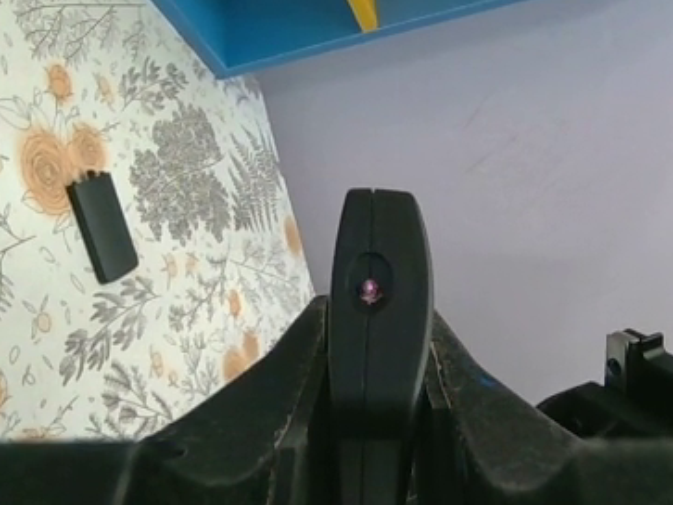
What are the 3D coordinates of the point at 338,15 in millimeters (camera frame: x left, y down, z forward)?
(-2, -191, 584)

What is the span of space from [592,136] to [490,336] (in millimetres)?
240

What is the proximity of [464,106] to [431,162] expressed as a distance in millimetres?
66

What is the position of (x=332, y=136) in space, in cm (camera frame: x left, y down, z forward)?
(0.3, -12.2, 76.3)

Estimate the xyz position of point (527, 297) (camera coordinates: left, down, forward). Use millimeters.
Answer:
(-206, 49, 772)

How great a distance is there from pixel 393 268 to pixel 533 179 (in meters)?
0.673

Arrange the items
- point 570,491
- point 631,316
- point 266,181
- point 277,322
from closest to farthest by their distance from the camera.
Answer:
point 570,491, point 277,322, point 266,181, point 631,316

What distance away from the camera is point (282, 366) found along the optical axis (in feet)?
0.345

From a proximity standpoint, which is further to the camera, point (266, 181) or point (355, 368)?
point (266, 181)

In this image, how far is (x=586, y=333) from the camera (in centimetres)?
77.1

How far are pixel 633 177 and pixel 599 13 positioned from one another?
0.541ft

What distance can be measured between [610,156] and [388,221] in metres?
0.676

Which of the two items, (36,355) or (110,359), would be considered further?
(110,359)

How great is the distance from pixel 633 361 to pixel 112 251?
283 mm

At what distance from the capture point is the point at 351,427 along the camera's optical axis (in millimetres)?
90

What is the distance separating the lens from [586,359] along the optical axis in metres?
0.779

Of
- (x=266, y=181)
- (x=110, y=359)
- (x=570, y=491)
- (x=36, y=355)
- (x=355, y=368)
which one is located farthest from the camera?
(x=266, y=181)

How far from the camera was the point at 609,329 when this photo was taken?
76.4 cm

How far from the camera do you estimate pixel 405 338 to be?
90 mm

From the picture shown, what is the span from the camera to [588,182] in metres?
0.725

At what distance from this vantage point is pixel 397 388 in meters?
0.088

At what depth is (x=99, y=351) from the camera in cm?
38.5

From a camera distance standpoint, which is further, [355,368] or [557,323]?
[557,323]
